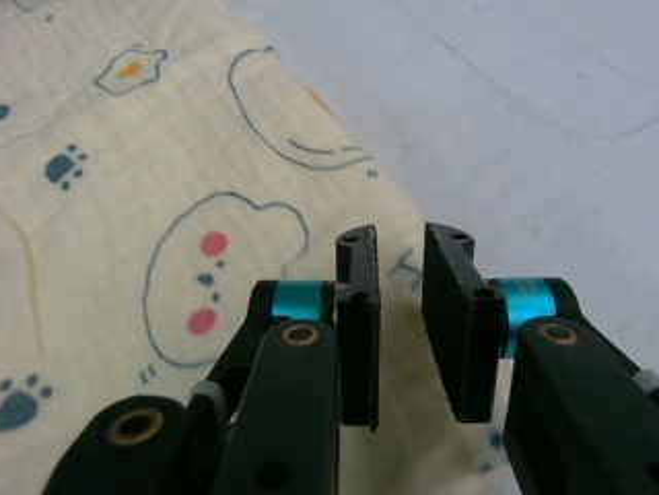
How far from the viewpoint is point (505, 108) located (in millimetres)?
151

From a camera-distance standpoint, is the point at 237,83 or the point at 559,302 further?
the point at 237,83

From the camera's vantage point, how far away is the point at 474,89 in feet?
0.513

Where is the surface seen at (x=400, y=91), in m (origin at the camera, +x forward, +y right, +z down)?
(0.161, 0.026, -0.056)

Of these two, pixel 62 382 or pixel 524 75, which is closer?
pixel 62 382

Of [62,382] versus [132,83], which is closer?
[62,382]

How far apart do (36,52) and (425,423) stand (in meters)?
0.217

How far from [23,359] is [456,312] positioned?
5.03 inches

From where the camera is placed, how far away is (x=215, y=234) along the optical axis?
144mm

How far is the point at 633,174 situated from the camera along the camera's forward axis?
133mm

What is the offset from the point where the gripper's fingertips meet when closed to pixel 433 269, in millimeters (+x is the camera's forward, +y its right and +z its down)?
(-21, 6, -2)

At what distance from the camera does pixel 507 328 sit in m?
0.072

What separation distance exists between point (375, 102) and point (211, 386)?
0.123 metres

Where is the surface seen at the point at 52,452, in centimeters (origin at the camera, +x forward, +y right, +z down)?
(12.2, -7.3, 5.4)

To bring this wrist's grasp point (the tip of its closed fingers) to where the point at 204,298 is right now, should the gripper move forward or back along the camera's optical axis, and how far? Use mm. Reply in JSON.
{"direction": "forward", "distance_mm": 23}

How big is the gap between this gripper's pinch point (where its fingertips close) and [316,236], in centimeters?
3.4

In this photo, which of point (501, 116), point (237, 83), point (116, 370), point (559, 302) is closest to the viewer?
point (559, 302)

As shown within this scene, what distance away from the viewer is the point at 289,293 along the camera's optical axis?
84 mm

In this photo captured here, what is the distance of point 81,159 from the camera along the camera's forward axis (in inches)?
6.56

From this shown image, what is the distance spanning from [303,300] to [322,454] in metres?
0.038

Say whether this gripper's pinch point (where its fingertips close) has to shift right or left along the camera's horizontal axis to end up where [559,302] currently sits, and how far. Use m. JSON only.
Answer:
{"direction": "right", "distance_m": 0.023}

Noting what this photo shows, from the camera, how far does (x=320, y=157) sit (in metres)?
0.150

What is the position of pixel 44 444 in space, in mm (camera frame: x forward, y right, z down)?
(123, -76, 53)

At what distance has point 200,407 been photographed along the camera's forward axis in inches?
2.47

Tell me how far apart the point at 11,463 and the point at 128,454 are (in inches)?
3.88

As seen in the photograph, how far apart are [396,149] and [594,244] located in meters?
0.067

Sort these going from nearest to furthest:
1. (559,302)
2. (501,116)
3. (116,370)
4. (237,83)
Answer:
(559,302)
(116,370)
(501,116)
(237,83)
